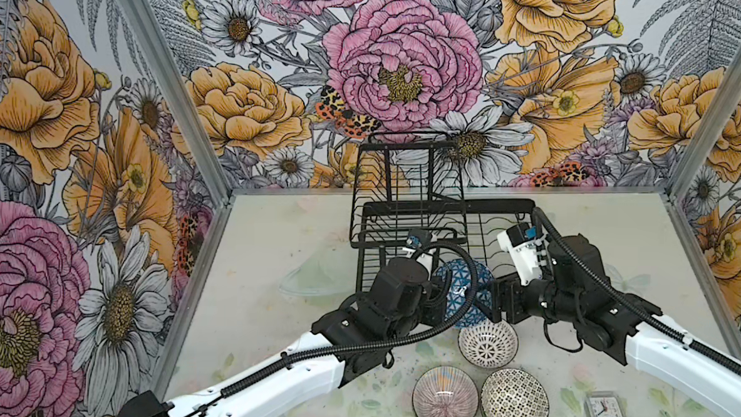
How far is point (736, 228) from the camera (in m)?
1.048
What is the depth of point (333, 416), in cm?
87.3
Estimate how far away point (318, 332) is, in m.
0.570
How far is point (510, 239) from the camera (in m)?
0.738
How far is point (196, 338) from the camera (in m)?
0.971
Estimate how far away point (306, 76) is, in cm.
102.9
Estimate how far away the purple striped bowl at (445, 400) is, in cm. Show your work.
Opposite edges: (415, 385), (475, 415)
Physical size ~ 11.6 cm
Apparent size = sqrt((475 - 415)**2 + (415 - 385)**2) = 67 px
Focal length ~ 480 px
Distance = focal length * physical size / apparent size = 480 * 11.6 / 67 = 83.1 cm
